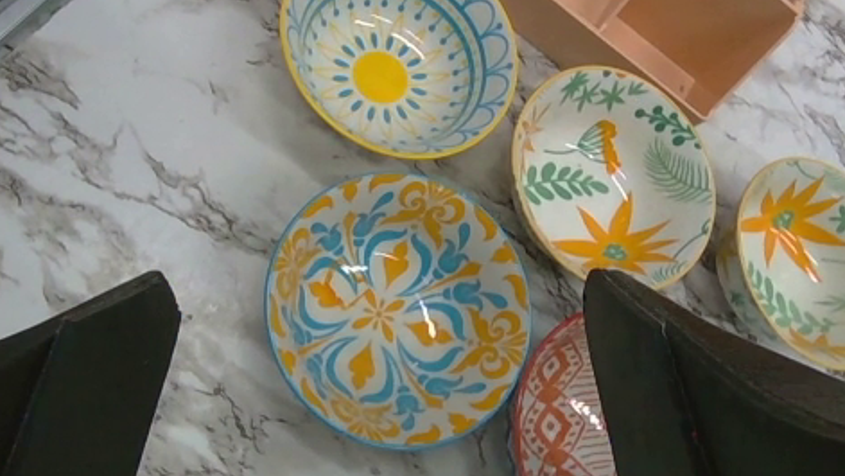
Q: open gripper how much for the orange-and-blue floral bowl @ (397, 304)? Use millimeters.
A: 120 millimetres
Q: At what distance from the camera does the red patterned bowl @ (560, 444) appear? Use millimeters.
A: 357 millimetres
